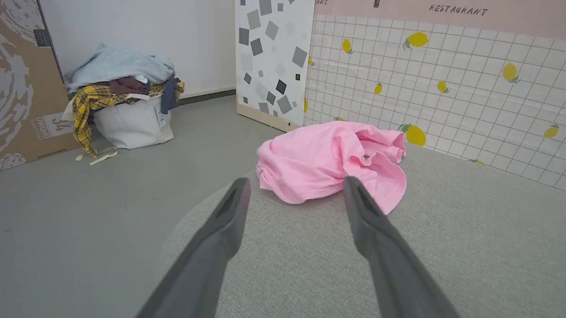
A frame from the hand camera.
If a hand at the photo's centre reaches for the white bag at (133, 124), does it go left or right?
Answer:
left
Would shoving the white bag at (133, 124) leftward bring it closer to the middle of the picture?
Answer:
no
